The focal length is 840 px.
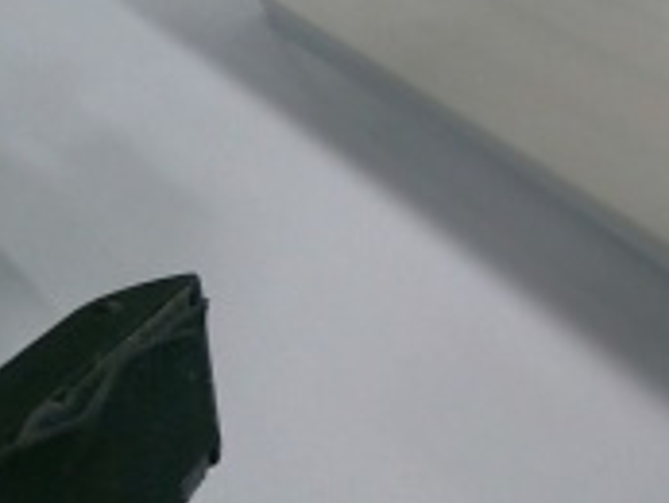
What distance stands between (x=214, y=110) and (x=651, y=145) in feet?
0.628

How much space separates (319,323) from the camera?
0.299 m

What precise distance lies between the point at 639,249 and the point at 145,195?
0.197 meters

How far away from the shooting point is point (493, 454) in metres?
0.250

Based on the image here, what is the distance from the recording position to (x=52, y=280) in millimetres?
339

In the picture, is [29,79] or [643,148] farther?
[29,79]

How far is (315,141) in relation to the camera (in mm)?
361

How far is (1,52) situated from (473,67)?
9.34 inches

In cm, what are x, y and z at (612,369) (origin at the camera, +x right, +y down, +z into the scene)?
(8.9, 3.8, 25.8)

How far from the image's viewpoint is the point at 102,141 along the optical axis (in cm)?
38.9

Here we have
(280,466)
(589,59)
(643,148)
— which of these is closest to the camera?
(280,466)

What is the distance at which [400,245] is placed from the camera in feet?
1.029

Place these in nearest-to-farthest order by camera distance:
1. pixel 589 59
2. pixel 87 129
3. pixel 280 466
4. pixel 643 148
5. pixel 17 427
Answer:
pixel 17 427, pixel 280 466, pixel 643 148, pixel 589 59, pixel 87 129

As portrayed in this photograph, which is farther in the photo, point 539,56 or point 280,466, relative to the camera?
point 539,56

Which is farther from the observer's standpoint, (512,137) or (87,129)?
(87,129)

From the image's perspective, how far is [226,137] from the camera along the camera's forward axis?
37.5cm

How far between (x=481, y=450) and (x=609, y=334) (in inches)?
2.30

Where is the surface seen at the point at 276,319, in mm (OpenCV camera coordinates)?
(-18, 23, 304)

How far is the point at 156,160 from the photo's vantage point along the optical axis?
14.70 inches

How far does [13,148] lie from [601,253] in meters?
0.255

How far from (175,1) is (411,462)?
0.295 metres

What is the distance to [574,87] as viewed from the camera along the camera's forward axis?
329mm

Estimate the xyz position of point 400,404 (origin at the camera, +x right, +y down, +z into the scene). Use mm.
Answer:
(22, 49, 270)
